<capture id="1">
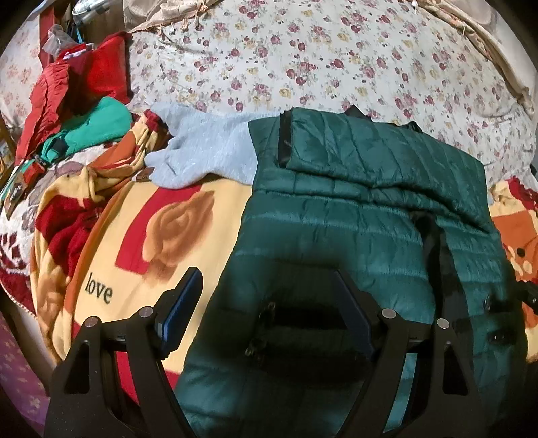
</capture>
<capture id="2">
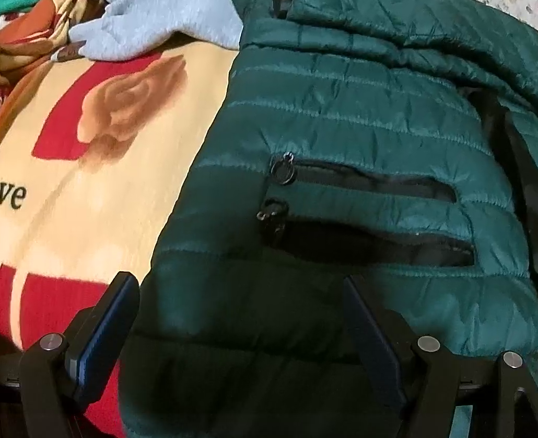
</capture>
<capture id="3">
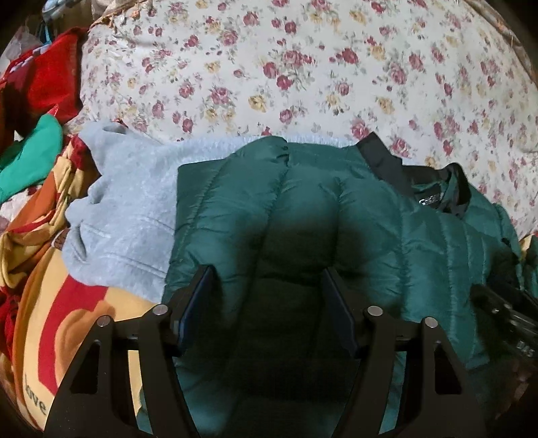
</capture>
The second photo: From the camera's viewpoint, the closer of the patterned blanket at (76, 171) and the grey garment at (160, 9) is the patterned blanket.
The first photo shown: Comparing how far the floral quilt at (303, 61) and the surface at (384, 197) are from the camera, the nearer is the surface at (384, 197).
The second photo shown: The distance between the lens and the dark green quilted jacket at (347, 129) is 0.194 meters.
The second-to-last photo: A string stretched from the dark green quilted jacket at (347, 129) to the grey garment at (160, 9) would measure 0.334 meters.
